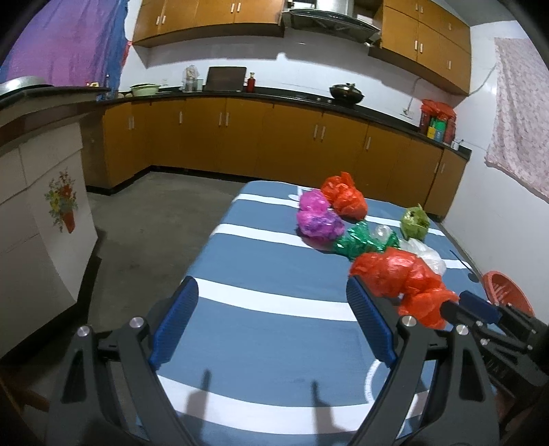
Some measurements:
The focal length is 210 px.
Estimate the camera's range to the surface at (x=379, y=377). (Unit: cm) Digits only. 15.1
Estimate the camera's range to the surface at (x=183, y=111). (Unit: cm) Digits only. 147.5
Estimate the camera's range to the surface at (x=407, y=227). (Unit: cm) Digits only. 33.7
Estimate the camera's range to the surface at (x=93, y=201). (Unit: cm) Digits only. 123.5
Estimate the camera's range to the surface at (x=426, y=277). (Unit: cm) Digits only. 18.5
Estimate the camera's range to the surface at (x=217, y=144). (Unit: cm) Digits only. 161.2
